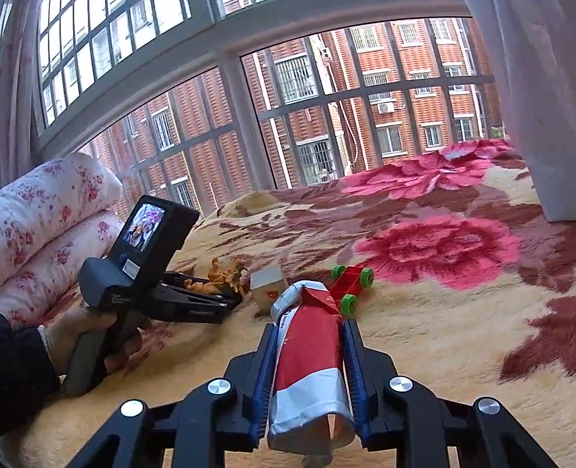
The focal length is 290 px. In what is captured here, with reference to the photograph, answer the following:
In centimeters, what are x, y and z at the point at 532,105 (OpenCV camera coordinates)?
(34.1, -19.8, 27.9)

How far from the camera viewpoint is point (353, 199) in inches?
21.16

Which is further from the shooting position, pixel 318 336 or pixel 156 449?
pixel 318 336

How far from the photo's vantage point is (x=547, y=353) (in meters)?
0.109

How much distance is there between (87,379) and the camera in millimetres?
199

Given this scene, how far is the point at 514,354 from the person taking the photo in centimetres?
12.4

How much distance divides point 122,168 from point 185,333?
885 millimetres

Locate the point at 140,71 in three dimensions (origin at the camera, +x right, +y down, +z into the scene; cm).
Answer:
(-39.4, -43.4, 61.6)

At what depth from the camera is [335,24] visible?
0.533 m

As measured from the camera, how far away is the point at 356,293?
26.7 cm

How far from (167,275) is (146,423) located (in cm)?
27.7

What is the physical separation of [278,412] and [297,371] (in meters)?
0.017

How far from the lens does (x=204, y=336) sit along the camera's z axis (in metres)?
0.275

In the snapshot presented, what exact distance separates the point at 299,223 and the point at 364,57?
0.500 metres

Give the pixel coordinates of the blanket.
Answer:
(499, 382)

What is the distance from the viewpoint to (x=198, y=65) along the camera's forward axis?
609 millimetres

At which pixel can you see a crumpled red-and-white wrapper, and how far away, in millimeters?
(309, 358), 98 millimeters

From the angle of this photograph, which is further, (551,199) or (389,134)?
(389,134)

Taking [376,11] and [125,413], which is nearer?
[125,413]
